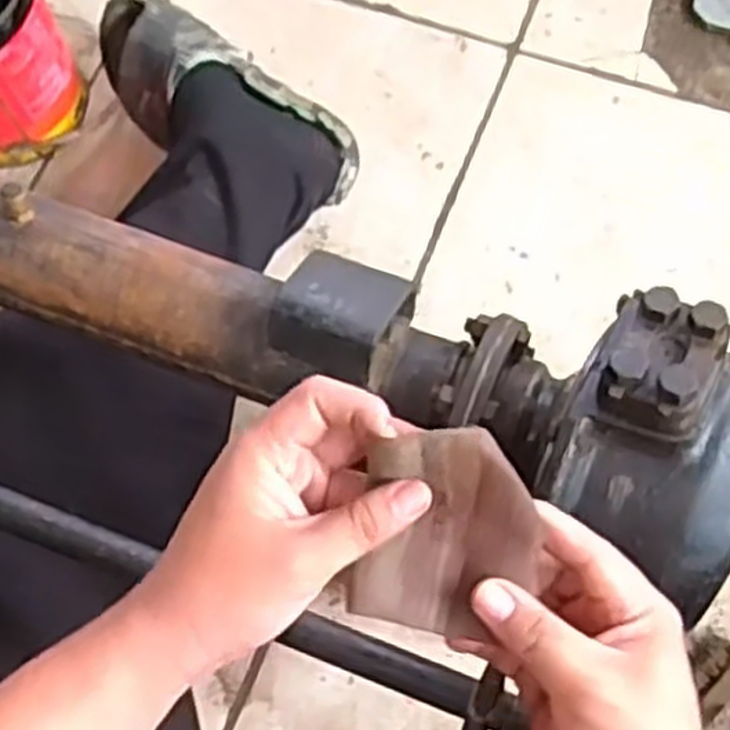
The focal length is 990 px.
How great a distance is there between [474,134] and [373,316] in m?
0.512

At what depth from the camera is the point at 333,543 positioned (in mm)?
417

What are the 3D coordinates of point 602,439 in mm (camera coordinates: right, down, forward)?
(120, 38, 491)

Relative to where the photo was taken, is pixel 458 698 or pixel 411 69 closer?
pixel 458 698

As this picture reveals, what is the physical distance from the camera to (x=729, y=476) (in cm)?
48.1

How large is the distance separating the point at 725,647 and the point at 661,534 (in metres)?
0.354

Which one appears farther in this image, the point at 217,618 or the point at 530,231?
the point at 530,231

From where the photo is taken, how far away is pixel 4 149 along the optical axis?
103.7 cm

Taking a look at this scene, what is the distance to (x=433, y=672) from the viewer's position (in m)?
0.498

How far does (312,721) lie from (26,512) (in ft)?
1.176

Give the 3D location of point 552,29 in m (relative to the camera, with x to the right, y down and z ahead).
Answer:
(0.196, -0.343, 1.047)

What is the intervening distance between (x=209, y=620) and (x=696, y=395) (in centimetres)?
25.2

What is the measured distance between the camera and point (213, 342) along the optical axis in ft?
1.959

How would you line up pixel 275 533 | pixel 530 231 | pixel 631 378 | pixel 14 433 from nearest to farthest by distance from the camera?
pixel 275 533, pixel 631 378, pixel 14 433, pixel 530 231

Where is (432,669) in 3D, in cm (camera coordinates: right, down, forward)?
(3.5, 15.8, 49.9)

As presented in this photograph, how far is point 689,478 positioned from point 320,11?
76.6 centimetres

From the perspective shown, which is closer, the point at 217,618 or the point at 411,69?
the point at 217,618

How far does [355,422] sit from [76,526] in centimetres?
21.2

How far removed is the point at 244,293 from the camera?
60.5 cm

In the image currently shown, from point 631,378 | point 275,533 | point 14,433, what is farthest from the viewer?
point 14,433

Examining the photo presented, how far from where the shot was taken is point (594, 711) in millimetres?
392

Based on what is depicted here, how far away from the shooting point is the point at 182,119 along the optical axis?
93.0 centimetres

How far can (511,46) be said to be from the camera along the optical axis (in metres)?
1.044
